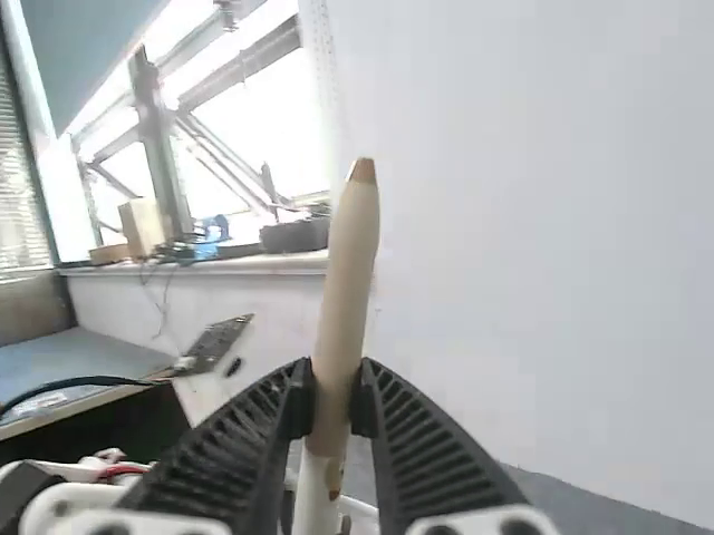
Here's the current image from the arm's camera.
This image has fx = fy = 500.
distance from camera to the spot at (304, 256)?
76.8cm
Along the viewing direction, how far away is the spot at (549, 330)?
52.7cm
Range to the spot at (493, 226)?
55.2cm
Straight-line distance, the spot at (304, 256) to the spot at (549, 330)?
38.4cm
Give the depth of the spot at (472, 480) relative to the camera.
8.5cm
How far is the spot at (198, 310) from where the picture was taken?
115.1cm
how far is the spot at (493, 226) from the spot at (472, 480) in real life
48.8cm
